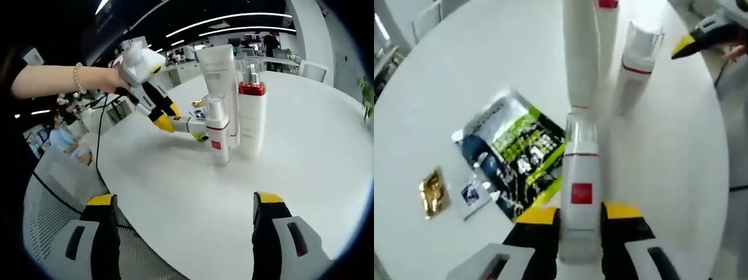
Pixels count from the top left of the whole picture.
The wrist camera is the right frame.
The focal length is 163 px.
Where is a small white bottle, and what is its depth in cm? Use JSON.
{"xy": [581, 195], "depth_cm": 10.2}
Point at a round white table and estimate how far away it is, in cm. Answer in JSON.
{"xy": [458, 62], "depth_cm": 29.4}
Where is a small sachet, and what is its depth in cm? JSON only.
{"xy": [477, 193], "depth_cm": 16.4}
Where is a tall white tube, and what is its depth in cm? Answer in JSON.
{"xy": [578, 31], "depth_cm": 8.8}
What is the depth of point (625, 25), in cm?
31.0
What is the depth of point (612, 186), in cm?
16.4
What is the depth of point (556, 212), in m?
0.10
